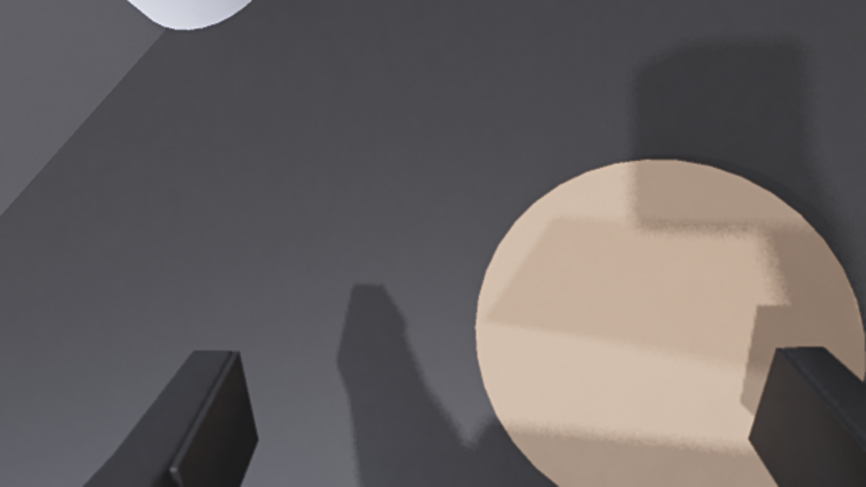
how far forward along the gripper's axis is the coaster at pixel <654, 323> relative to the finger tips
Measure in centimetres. 3.2
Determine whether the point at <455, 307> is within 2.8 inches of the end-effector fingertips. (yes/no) yes
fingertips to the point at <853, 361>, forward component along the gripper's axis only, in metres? 0.019
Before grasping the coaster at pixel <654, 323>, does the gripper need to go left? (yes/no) no
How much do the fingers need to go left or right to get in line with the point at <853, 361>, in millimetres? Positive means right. 79
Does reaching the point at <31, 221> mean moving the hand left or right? left
